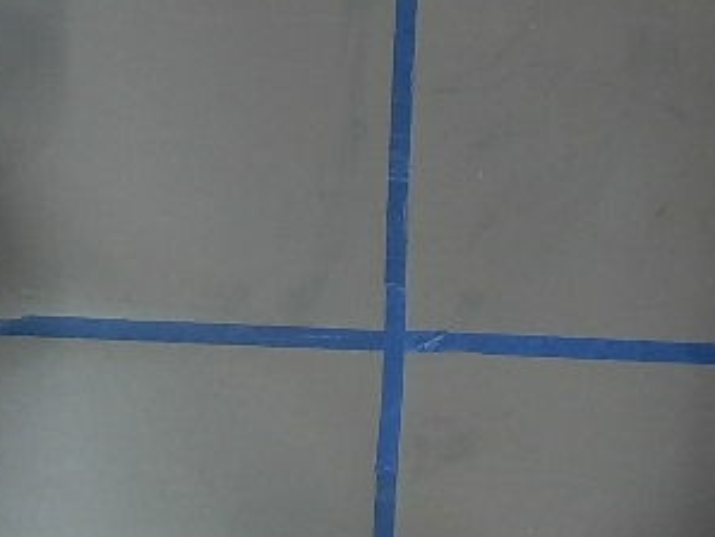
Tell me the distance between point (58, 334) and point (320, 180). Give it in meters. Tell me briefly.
Going straight from point (58, 334) to point (320, 180) covers 0.143 meters.

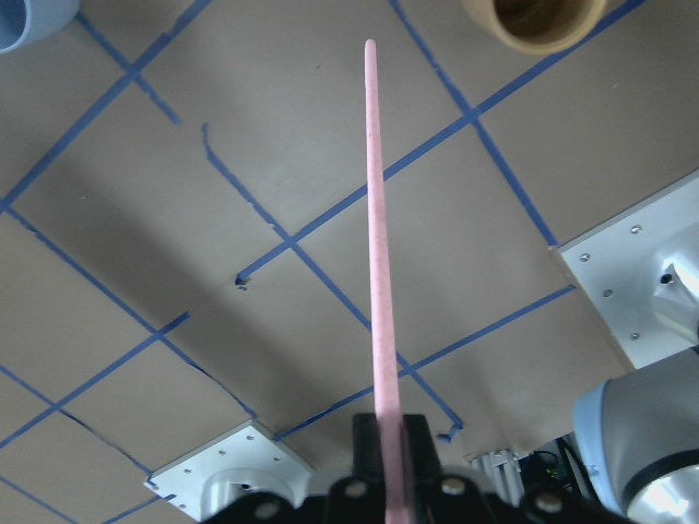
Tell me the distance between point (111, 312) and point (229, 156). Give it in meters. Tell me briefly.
Going straight from point (111, 312) to point (229, 156) covers 0.282 meters.

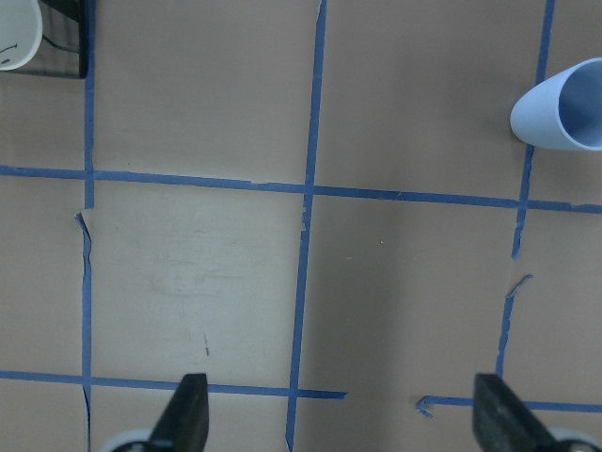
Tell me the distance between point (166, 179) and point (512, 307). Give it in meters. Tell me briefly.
Going straight from point (166, 179) to point (512, 307) covers 0.417 meters.

